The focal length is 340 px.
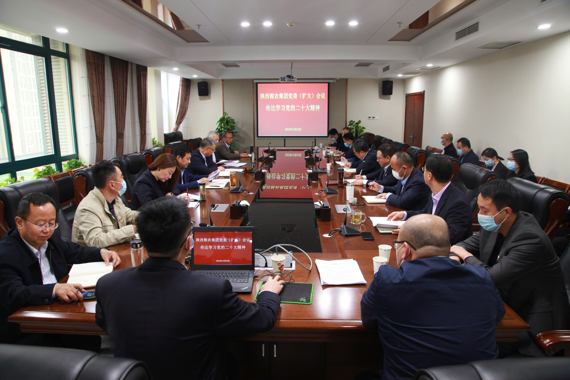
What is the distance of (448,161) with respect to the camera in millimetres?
2301

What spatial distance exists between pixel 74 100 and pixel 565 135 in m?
6.97

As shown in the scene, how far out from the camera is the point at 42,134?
486 centimetres

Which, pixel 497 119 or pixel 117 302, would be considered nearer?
pixel 117 302

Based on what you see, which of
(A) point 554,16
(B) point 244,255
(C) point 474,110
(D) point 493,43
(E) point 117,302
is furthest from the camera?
(C) point 474,110

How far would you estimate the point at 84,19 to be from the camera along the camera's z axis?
3.82m

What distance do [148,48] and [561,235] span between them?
19.0ft

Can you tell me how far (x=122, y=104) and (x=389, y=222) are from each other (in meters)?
5.76

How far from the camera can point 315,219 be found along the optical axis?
3668 mm

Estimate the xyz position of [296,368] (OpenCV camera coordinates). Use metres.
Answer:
(0.06, 0.90, 1.73)

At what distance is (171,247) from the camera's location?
3.67 feet

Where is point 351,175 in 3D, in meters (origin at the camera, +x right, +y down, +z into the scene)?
(0.89, -0.19, 4.65)

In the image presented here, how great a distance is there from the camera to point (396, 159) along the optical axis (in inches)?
126

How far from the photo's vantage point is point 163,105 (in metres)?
9.21

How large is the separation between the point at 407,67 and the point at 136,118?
5.97 m

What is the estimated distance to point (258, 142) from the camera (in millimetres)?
10766

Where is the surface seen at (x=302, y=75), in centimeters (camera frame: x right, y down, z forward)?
(50, -331, 998)

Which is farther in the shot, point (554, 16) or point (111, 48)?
point (111, 48)

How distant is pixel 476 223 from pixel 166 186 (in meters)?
2.87

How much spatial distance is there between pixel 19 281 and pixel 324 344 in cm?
139

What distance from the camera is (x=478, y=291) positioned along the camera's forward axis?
43.5 inches

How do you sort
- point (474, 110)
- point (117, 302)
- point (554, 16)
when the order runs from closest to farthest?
point (117, 302)
point (554, 16)
point (474, 110)

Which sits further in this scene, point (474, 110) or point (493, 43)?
point (474, 110)
